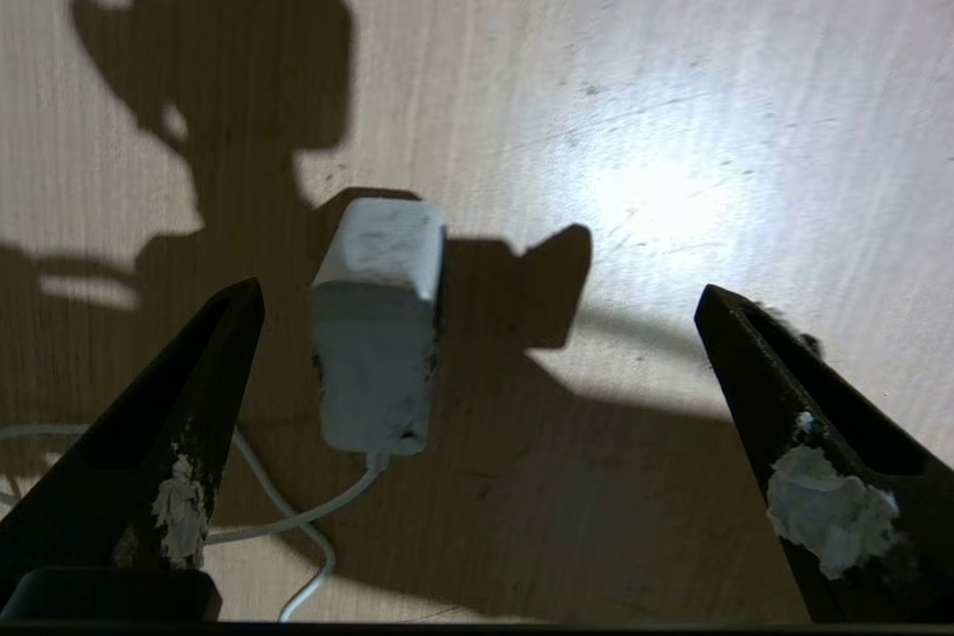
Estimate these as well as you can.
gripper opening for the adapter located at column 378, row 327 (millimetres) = 30
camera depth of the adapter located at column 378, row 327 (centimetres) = 14
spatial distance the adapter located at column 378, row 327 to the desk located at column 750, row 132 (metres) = 0.13
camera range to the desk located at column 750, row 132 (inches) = 7
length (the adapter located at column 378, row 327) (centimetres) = 7
